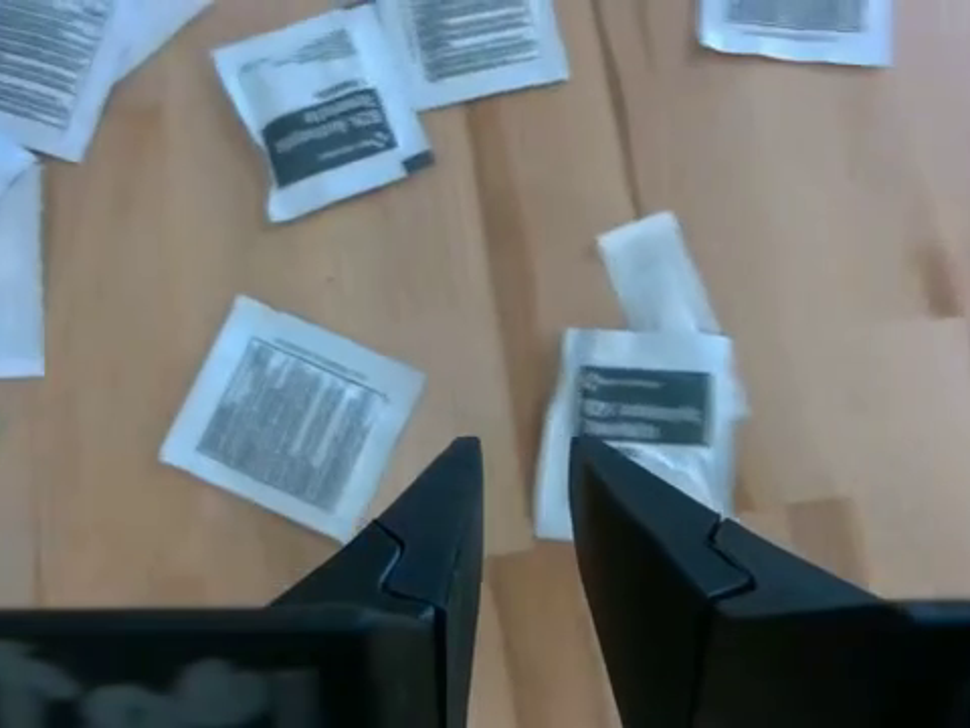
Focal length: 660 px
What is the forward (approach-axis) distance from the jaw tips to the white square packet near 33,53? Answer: 11.7 cm.
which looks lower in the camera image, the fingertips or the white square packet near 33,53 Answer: The fingertips.
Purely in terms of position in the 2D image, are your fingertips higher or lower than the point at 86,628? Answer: Higher.
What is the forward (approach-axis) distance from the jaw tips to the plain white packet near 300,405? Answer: 6.8 cm.
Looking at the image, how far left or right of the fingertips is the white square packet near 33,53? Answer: Left by 14.3 cm.
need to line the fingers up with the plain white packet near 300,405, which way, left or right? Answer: Left.
